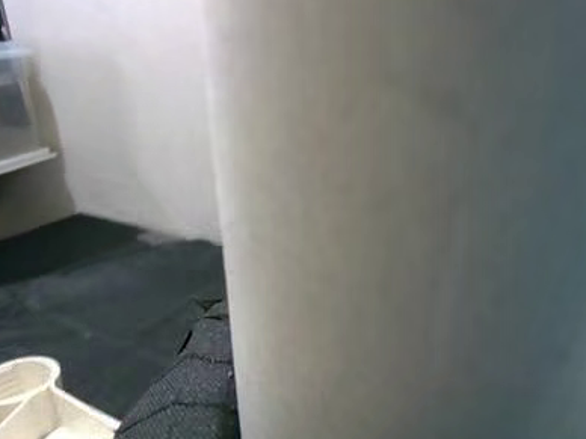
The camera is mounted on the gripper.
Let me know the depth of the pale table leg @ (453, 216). About 5.0 cm.
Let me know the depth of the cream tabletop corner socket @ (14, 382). About 45.4 cm.
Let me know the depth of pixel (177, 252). About 76.6 cm.
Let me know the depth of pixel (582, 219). About 5.0 cm.
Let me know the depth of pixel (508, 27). About 4.3 cm.
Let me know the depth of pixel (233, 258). About 6.1 cm.
